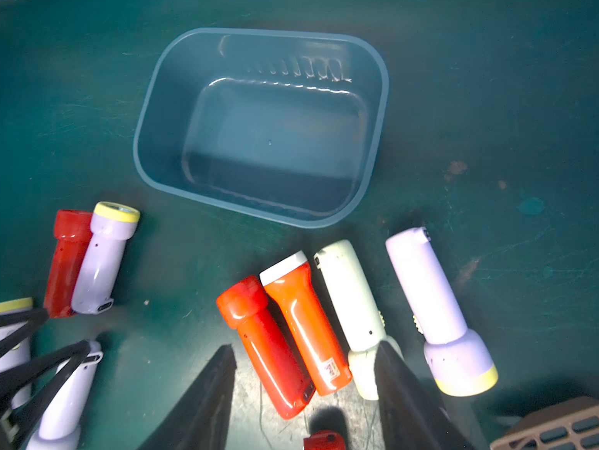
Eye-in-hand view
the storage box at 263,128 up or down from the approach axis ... up
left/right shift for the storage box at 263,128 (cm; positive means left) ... +5
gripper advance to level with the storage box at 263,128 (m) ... 0.26
